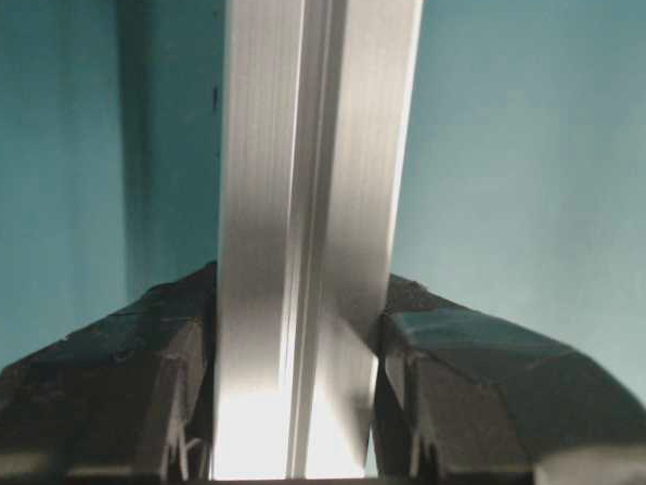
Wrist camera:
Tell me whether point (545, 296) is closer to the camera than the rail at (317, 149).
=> No.
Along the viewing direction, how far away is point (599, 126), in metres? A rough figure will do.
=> 0.21 m.
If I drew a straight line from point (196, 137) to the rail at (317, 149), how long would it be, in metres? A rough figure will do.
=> 0.10 m.
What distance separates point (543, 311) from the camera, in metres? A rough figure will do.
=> 0.23 m.
